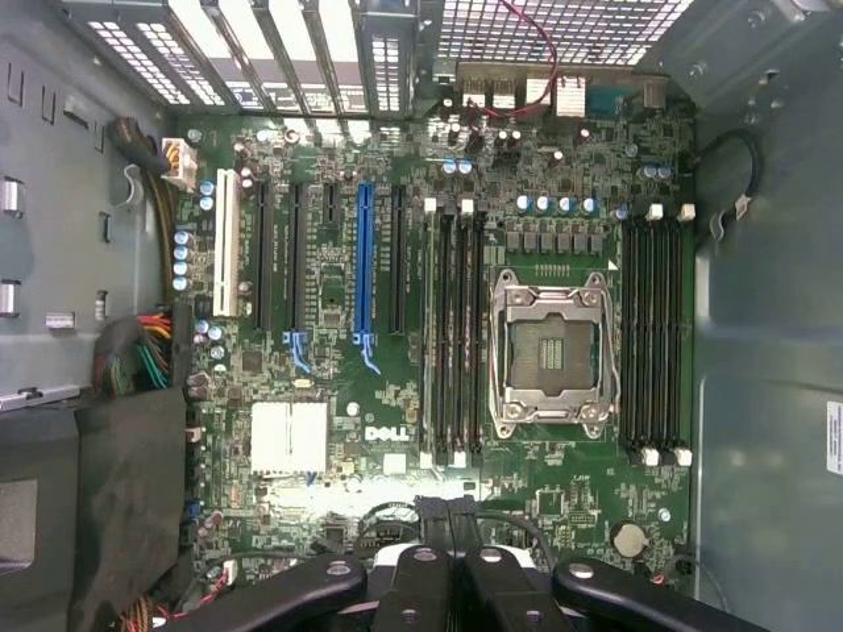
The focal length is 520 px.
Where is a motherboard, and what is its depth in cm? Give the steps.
Pixel: (443, 306)
Edges: (196, 333), (691, 337)
Size in pixels = √((691 − 196)² + (337 − 333)²) = 495 px
Actual size ≈ 30.6 cm
Depth = focal length × actual size / size in pixels = 520 × 30.6 / 495 = 32.1 cm
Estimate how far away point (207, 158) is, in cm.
31.7
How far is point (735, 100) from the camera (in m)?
0.27
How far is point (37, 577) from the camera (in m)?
0.18
